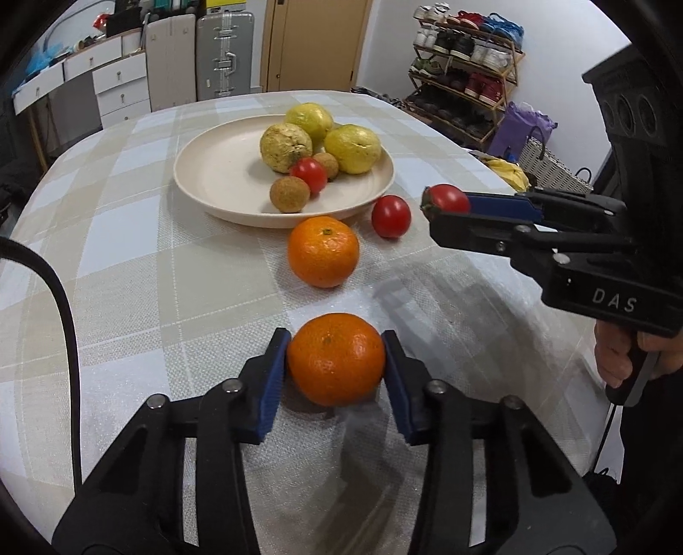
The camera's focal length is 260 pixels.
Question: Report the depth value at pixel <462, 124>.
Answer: 127.9 centimeters

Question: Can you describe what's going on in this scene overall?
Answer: A table with a checked cloth holds a pale plate of round fruits, with more fruit on the cloth nearby. A gripper in the foreground is holding an orange fruit, while a second hand-held gripper on the right holds a small red one. Behind the table there are suitcases, white drawers, a door and a rack of shoes.

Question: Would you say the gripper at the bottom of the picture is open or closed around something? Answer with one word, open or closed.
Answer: Closed

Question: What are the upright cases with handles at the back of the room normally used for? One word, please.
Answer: Travel

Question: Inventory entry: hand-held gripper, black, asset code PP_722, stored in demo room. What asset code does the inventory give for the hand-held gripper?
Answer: The asset code listed for the hand-held gripper is PP_722.

